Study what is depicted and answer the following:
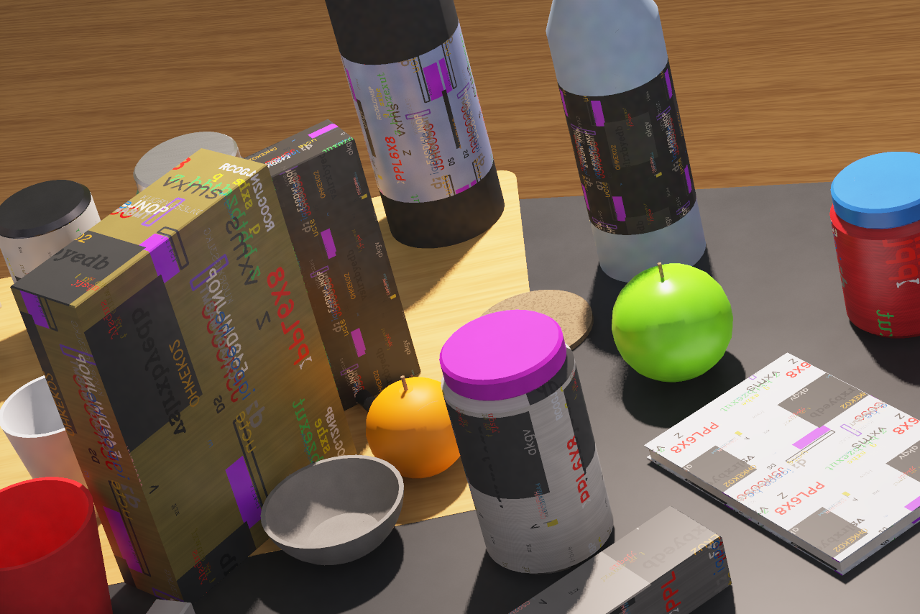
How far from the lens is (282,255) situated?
152.3cm

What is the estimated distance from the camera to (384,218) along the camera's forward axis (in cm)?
187.3

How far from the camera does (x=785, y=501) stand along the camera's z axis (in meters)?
1.468

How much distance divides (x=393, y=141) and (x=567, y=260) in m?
0.151

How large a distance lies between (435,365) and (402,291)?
106 mm

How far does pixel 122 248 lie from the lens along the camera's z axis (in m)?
1.450

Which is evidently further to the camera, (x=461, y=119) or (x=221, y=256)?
(x=461, y=119)

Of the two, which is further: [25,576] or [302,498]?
[302,498]

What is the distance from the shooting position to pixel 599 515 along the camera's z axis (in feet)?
4.826

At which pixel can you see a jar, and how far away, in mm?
(525, 441), 1419 mm

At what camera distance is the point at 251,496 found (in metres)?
1.548

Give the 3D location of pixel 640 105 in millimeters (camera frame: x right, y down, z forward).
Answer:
(120, -134, 1645)

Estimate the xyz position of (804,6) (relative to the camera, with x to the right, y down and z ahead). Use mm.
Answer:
(494, -431, 3558)

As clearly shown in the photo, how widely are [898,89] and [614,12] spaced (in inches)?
69.17

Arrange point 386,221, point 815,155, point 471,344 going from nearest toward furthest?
1. point 471,344
2. point 386,221
3. point 815,155

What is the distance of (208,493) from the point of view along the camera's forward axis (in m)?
1.519

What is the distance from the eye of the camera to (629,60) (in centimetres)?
162.6

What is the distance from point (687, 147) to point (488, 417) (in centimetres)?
193.0
